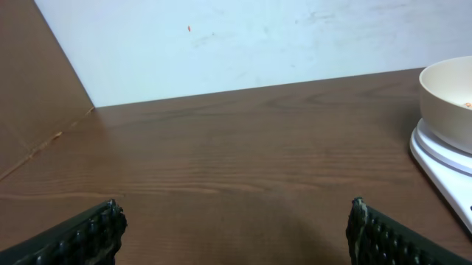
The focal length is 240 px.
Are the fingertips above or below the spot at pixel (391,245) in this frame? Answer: Above
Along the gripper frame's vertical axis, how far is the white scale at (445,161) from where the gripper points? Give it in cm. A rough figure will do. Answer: Down: 7 cm
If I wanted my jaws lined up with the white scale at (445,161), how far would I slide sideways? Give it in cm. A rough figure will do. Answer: Right: 23 cm
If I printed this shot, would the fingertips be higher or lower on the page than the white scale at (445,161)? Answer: Lower
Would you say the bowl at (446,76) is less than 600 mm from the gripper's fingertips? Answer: Yes
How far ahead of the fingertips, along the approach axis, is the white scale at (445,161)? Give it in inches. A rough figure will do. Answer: About 6 in
